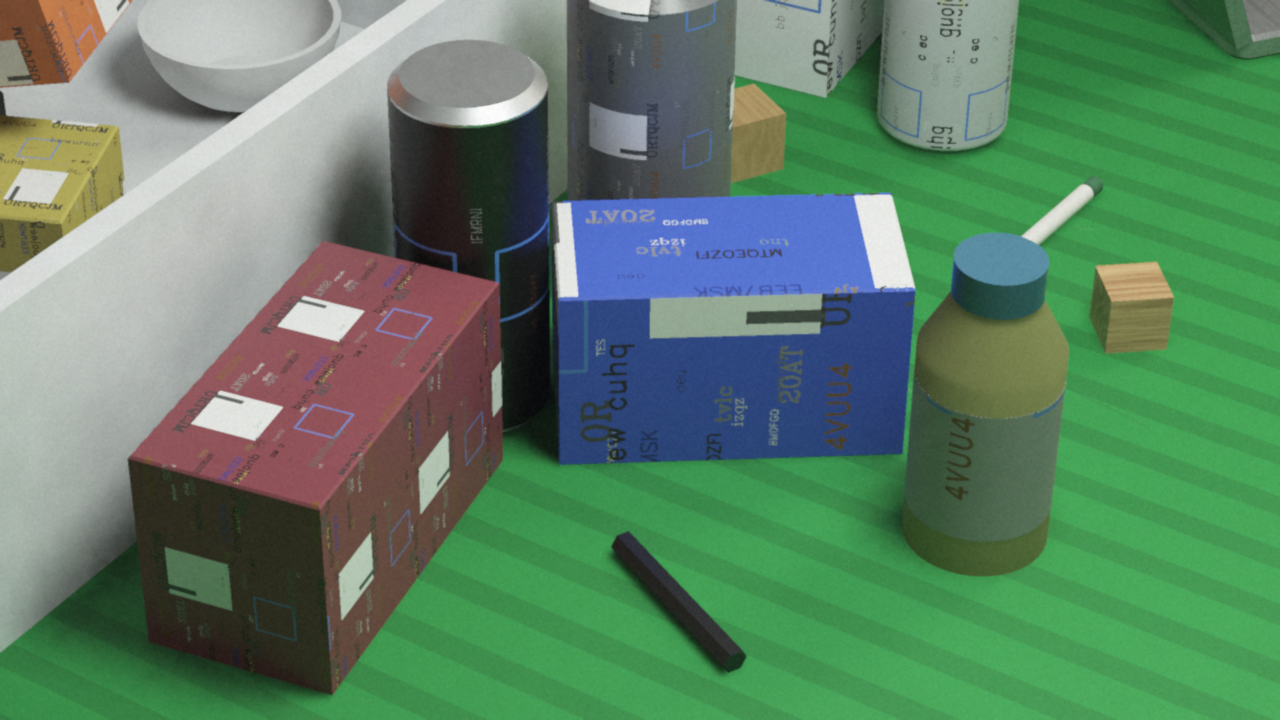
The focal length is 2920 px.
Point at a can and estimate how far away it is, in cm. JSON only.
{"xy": [479, 192], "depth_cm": 95.8}
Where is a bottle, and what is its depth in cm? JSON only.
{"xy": [986, 413], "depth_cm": 92.5}
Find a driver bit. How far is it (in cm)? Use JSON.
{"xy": [679, 602], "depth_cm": 93.9}
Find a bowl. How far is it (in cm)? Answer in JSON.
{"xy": [236, 42], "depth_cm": 122.5}
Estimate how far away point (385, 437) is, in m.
0.90
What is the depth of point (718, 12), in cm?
101.1
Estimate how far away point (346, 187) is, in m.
1.01
